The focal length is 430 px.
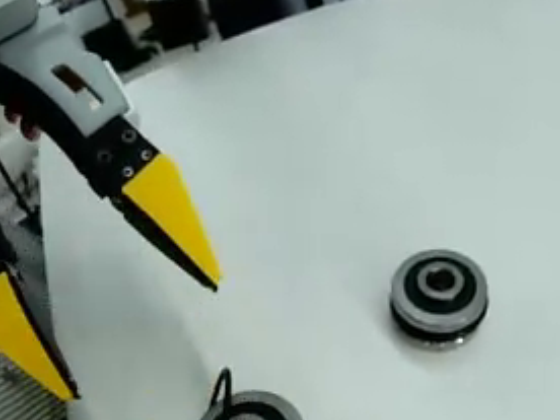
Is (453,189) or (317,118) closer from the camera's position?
(453,189)

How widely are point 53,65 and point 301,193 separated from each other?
16.8 centimetres

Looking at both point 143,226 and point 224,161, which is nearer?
point 143,226

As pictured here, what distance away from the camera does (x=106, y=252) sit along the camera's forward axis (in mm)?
263

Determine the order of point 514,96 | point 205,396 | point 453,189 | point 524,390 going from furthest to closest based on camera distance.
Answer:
1. point 514,96
2. point 453,189
3. point 205,396
4. point 524,390

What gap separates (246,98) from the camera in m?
0.407

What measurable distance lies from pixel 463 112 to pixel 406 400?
0.764 ft

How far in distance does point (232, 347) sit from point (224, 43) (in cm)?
51.6

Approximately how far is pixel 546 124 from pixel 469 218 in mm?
130

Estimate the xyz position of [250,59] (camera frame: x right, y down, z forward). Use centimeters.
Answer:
(-3.3, -18.4, 50.4)

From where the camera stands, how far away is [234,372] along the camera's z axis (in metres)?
0.177

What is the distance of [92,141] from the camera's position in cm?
13.7

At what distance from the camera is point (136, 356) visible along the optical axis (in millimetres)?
193

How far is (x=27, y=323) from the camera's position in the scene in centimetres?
11.6

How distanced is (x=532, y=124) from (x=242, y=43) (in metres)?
0.417

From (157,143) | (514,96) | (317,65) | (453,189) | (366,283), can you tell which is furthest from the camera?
(317,65)

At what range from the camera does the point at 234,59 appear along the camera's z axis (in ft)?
1.694

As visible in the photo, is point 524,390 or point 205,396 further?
point 205,396

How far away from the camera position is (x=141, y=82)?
546 mm

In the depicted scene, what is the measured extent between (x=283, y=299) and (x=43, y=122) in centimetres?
13.5

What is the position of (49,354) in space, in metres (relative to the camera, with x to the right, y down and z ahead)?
(-0.072, 0.046, 0.117)

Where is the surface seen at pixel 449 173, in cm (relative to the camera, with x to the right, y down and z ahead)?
(10.6, -2.3, 25.3)

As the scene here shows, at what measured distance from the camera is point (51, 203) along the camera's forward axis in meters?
0.333
